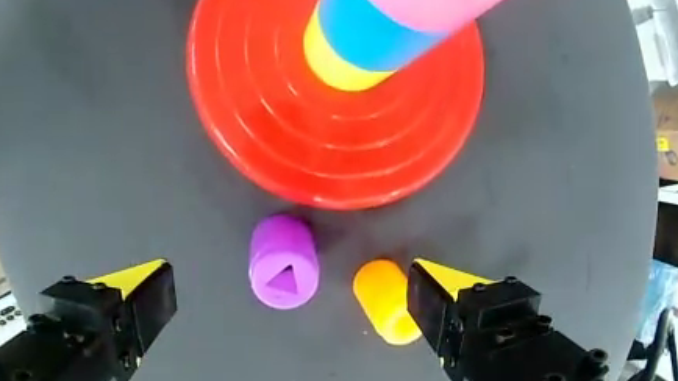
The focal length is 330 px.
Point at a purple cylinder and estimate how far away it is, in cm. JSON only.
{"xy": [285, 256], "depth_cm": 13.6}
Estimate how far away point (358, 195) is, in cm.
16.8
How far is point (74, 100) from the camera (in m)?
0.175
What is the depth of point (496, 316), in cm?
6.1
